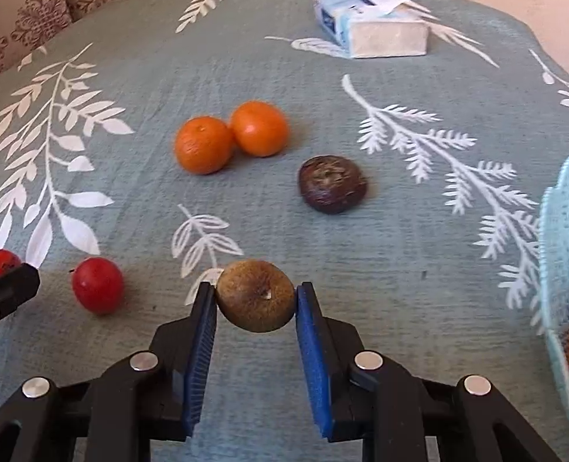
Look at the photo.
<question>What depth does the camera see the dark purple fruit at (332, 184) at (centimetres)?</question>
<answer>19.7 centimetres</answer>
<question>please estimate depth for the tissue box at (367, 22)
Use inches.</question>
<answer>11.9 inches</answer>
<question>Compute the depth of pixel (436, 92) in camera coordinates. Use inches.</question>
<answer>11.4 inches</answer>
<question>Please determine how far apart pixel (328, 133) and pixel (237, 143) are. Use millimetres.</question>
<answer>68 millimetres</answer>
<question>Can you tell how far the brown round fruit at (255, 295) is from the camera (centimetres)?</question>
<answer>11.3 centimetres</answer>
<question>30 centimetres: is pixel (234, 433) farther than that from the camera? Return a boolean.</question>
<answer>false</answer>
